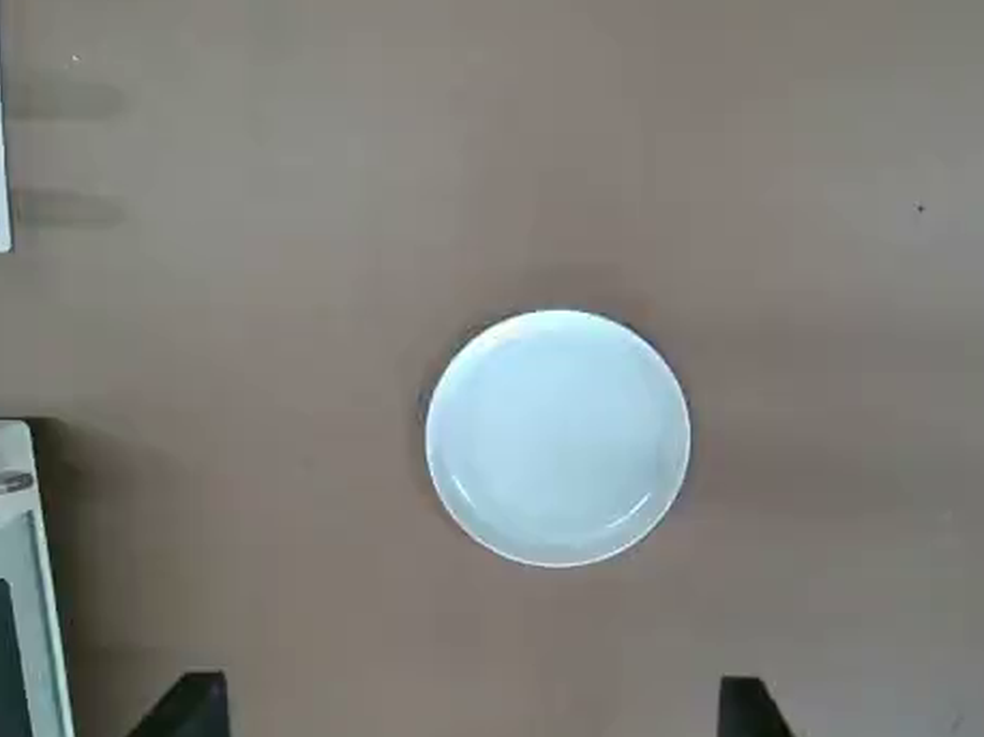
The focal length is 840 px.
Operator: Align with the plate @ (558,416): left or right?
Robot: Right
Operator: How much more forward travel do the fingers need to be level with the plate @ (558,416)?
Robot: 436 mm
